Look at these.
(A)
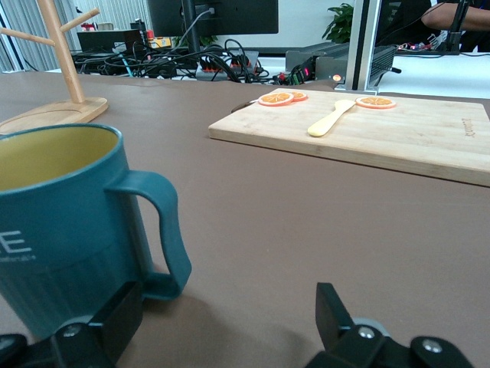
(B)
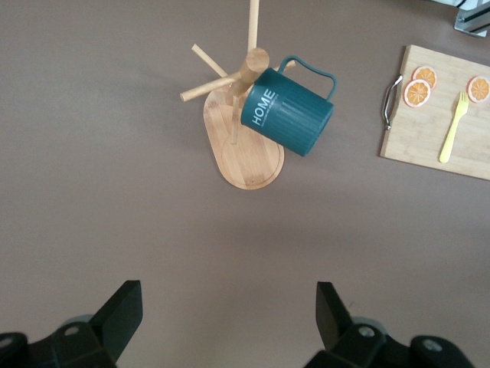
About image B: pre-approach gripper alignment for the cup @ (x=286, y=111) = 5.7 centimetres to the right; 13.6 centimetres up
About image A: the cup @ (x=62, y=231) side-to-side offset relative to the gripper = 6.8 centimetres to the left
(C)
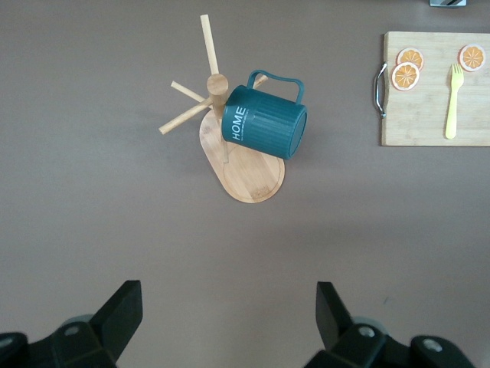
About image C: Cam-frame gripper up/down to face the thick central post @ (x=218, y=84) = Up
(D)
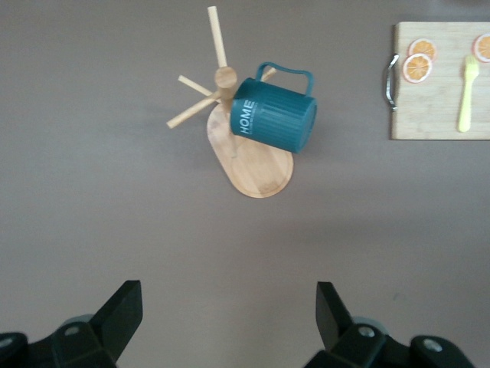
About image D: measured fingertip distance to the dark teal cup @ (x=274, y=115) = 26.1 centimetres
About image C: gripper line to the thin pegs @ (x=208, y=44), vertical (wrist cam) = 21.7 centimetres up
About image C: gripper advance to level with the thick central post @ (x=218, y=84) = 18.8 centimetres
